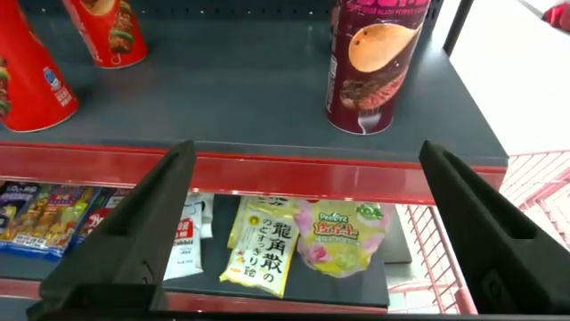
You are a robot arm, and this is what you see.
Estimate how far from the lens the maroon can at column 374, row 62 is. Give it in cm. Just the number.
=> 22.2
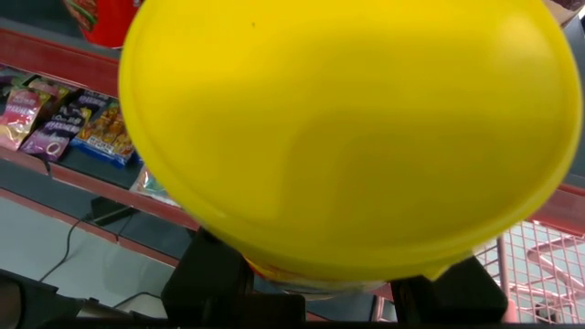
Estimate how far from the lens the point at column 19, row 230 is. Give it in cm. Just the number.
=> 118.2
